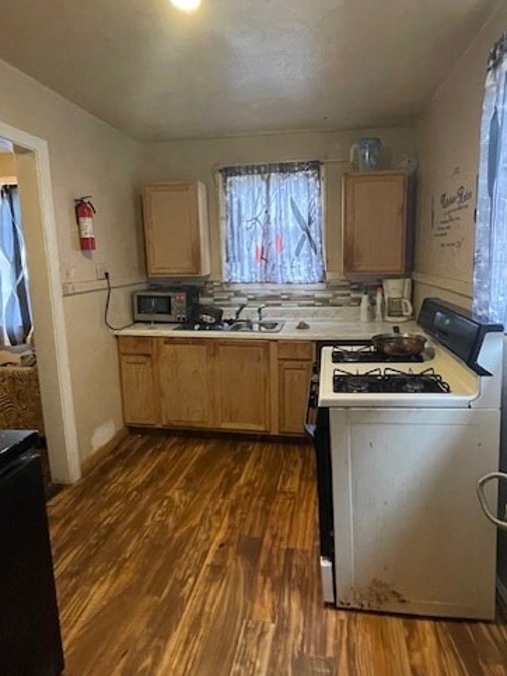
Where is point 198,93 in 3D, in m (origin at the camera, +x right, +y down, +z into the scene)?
(-0.34, -1.51, 2.25)

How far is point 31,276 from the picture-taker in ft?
7.74

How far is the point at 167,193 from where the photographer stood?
3.04 meters

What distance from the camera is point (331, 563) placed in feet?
5.25

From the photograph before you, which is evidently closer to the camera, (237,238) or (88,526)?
(88,526)

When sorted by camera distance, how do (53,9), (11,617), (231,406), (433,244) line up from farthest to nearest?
1. (231,406)
2. (433,244)
3. (53,9)
4. (11,617)

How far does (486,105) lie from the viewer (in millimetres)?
1353

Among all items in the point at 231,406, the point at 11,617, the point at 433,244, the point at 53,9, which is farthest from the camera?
the point at 231,406

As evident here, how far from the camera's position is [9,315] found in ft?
11.7

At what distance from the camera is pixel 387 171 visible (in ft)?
8.76

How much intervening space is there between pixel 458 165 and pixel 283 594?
7.29 feet

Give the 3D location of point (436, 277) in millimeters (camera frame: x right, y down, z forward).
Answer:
(1153, -386, 2339)

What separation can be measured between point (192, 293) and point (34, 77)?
177cm

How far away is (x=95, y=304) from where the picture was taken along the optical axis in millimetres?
2788

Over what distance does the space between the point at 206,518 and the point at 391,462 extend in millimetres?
1187

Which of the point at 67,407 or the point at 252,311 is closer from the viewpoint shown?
the point at 67,407

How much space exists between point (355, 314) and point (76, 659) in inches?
101

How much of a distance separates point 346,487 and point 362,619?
20.9 inches

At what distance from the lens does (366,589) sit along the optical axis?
158 centimetres

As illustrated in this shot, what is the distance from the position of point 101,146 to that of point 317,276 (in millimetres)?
1921

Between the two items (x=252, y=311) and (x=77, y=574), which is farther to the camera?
(x=252, y=311)

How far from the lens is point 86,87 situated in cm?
218

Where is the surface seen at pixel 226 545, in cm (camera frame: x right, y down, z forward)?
(-13, 101, 201)
